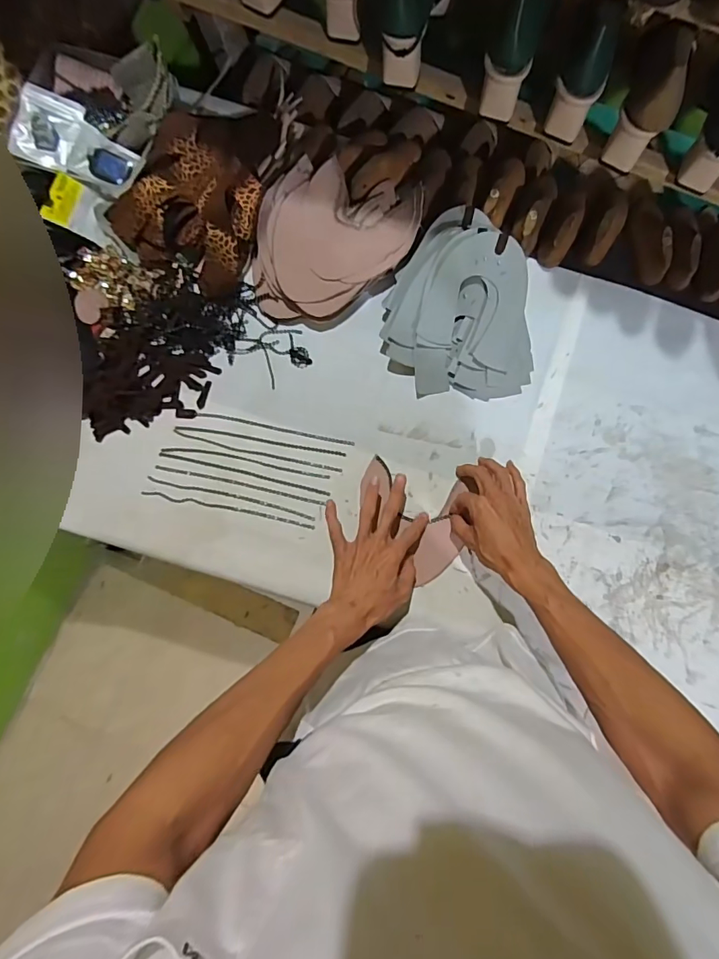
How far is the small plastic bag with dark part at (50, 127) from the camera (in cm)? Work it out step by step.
Edges: (52, 92), (28, 163)
Real size ≈ 10.4 cm
Size in the image = √((52 − 28)² + (163 − 92)²) = 75 px
Focal length ≈ 470 px
Depth = focal length × real size ÷ size in the image = 470 × 10.4 ÷ 75 = 65.2 cm
